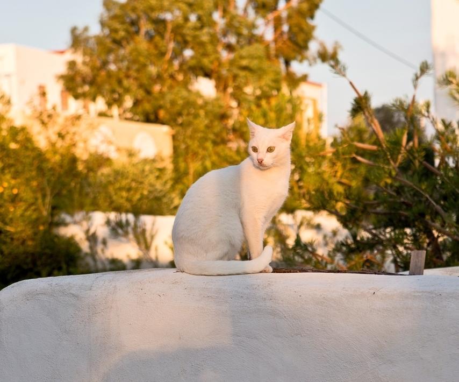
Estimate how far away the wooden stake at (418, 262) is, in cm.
294.3
